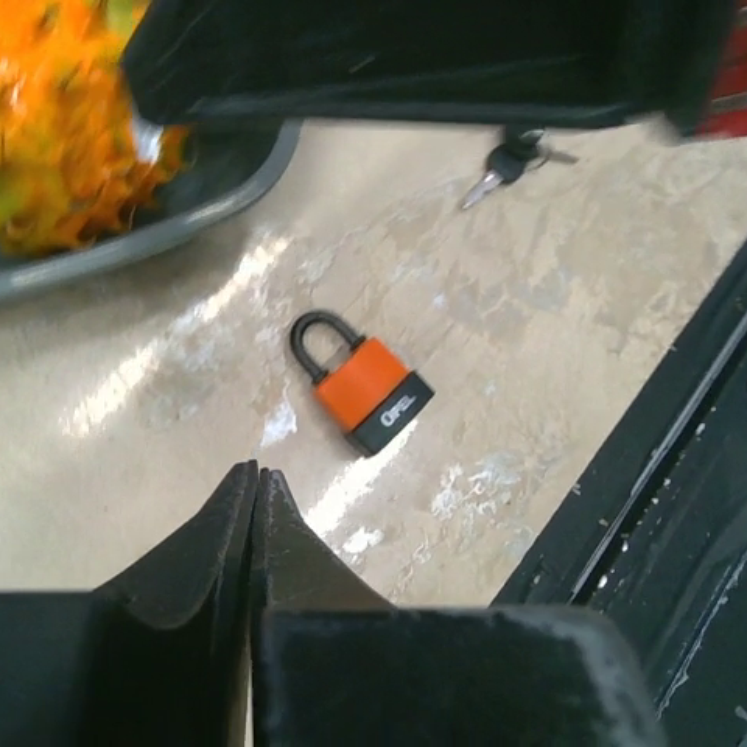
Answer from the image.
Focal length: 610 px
Q1. If the thin key blade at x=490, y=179 were nudged toward the picture's centre line, which way would it travel, right or left?
A1. left

Q2. Measuring sideways from the thin key blade, which edge of the frame, left or right, could a ruler reach only in the longest distance?
A2. left

